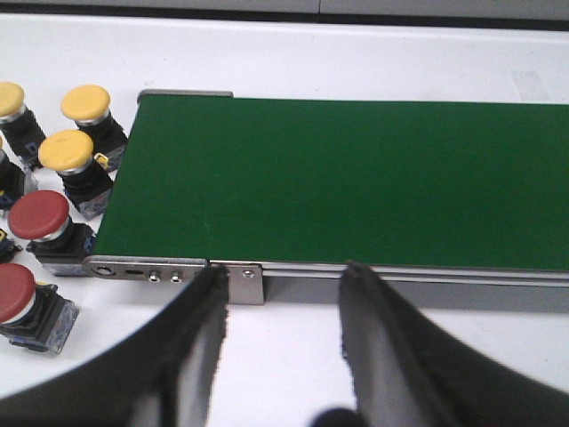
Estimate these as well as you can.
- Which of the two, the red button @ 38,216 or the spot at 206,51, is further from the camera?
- the spot at 206,51
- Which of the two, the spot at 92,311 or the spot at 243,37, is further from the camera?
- the spot at 243,37
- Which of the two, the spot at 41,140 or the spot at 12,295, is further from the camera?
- the spot at 41,140
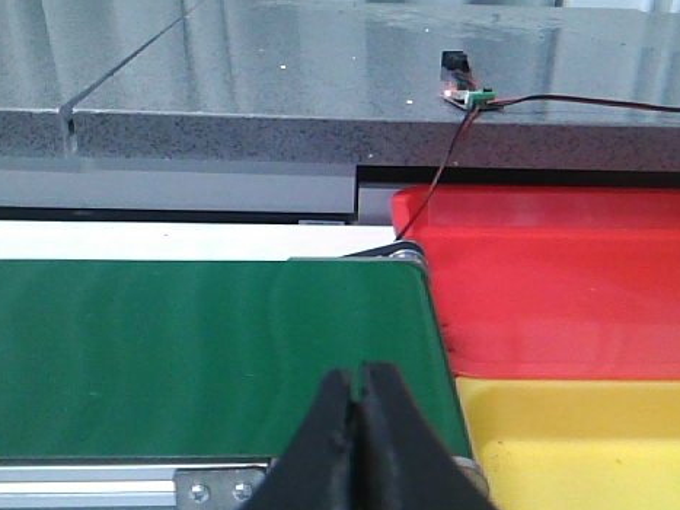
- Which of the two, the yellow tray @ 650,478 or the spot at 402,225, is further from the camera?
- the spot at 402,225
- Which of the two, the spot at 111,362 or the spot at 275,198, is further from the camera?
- the spot at 275,198
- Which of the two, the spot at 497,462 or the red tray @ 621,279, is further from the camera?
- the red tray @ 621,279
